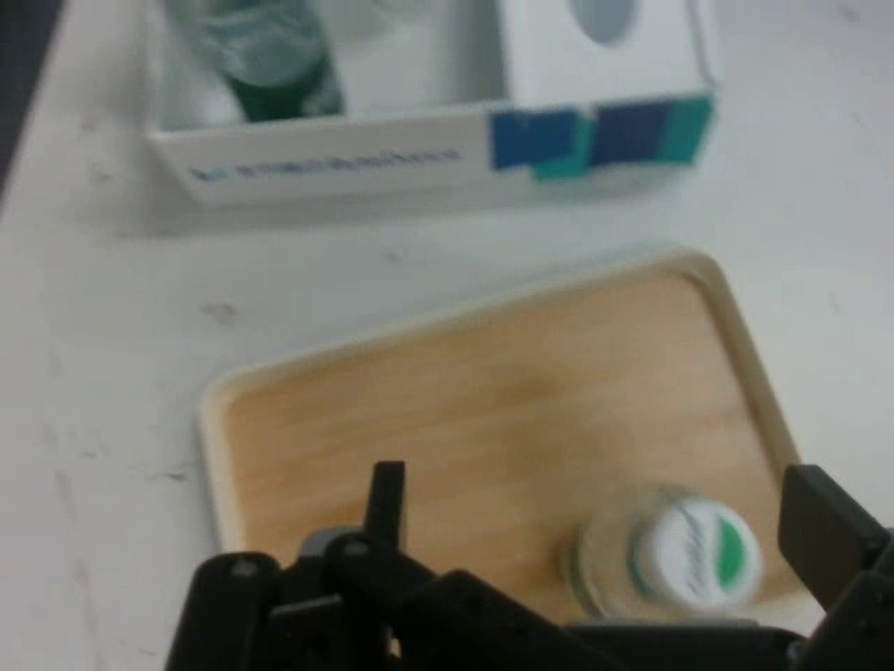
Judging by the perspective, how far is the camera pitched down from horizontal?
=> 73 degrees
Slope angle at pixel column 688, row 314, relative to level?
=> 0 degrees
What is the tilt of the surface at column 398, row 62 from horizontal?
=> 1 degree
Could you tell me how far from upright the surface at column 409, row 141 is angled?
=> 2 degrees
